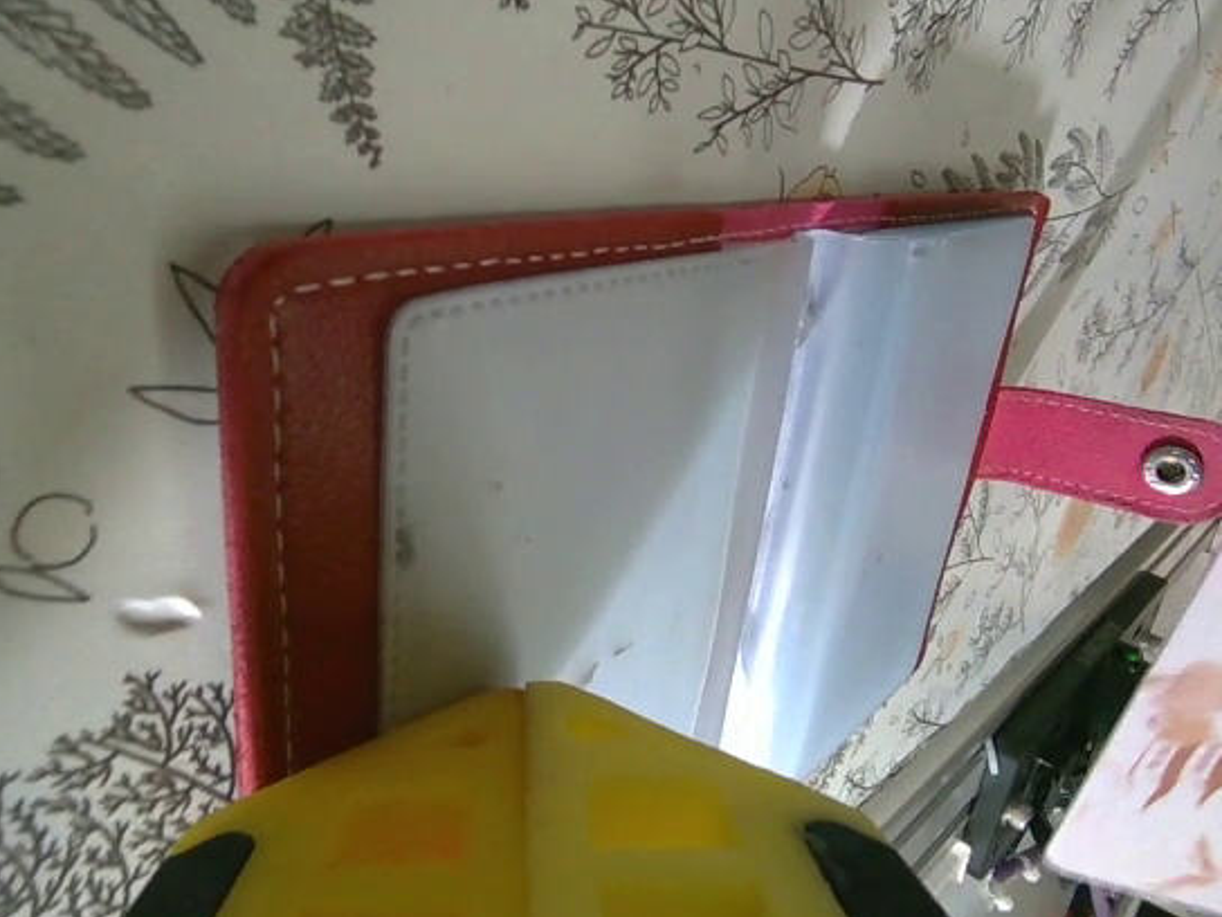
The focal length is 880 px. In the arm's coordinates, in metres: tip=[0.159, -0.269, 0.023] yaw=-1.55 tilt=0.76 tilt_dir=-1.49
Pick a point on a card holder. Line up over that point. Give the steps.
Card holder: at (306, 306)
Going straight down, the gripper lands at: (467, 686)
Gap right in the image ≈ -0.019 m
Gap up in the image ≈ 0.050 m
Image right, in the arm's axes = (cos(yaw), sin(yaw)) = (cos(-1.55), sin(-1.55)) = (0.021, -1.000)
Image up, in the arm's axes = (-sin(yaw), cos(yaw)) = (1.000, 0.021)
Move = gap right × image right + gap up × image up = -0.019 × (0.021, -1.000) + 0.050 × (1.000, 0.021) = (0.050, 0.020) m
Goal = tip + move = (0.159, -0.269) + (0.050, 0.020) = (0.209, -0.249) m
Distance to move = √(0.050² + 0.020²) = 0.054 m
Lined up already (within 0.02 m)? 0.054 ≥ 0.02, so no
